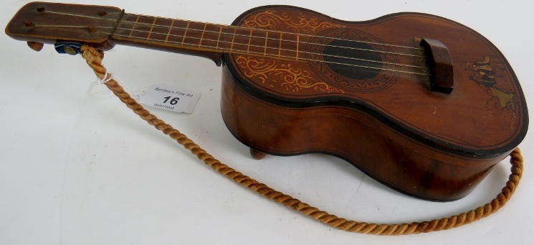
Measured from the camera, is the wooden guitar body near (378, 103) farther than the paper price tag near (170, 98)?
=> No.
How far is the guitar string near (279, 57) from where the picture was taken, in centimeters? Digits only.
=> 43.6
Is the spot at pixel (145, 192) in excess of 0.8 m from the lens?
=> No.
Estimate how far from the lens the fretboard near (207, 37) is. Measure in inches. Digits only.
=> 17.3
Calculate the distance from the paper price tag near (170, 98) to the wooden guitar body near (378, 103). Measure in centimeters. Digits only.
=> 20.2
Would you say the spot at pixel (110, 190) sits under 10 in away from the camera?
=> No.
